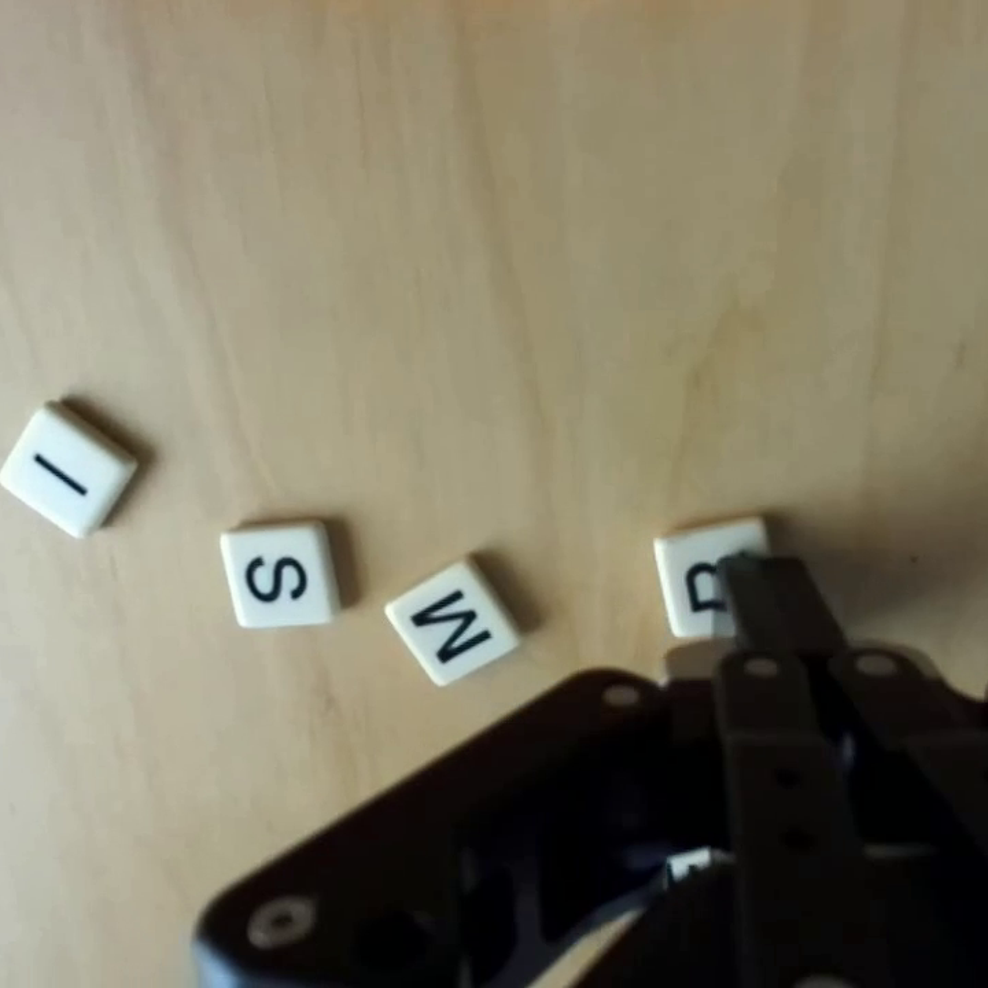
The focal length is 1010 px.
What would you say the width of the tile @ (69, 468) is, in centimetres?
1.9 cm
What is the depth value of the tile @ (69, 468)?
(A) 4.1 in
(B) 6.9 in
B
